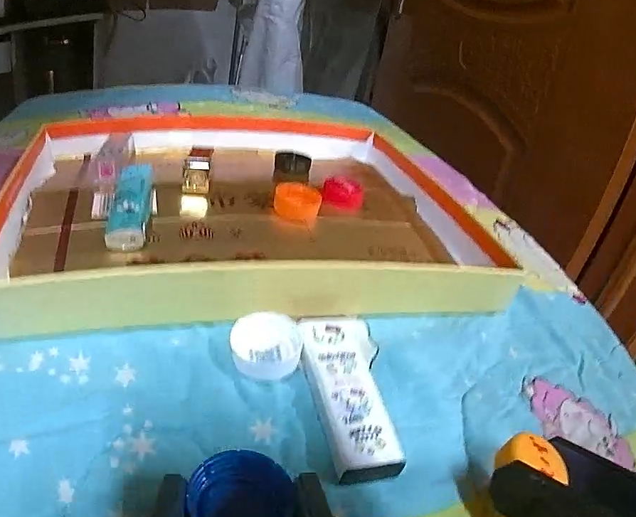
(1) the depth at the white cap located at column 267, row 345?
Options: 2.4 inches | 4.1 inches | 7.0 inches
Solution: 7.0 inches
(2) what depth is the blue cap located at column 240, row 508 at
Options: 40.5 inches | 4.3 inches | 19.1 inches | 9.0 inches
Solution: 4.3 inches
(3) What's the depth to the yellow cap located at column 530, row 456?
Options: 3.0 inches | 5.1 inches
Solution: 5.1 inches
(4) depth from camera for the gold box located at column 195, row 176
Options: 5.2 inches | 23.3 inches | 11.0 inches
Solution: 11.0 inches
